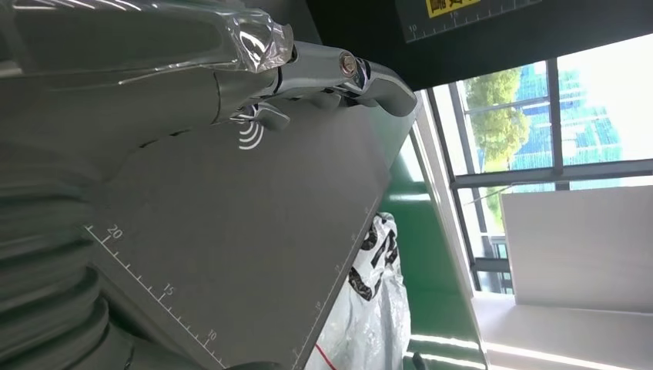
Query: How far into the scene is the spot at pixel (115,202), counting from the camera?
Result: I'd say 15.5 centimeters.
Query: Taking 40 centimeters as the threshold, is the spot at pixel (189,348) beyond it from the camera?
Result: no
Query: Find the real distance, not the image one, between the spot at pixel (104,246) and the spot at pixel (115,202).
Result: Around 2.1 centimeters.
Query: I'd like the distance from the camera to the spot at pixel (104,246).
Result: Roughly 14.8 centimeters.
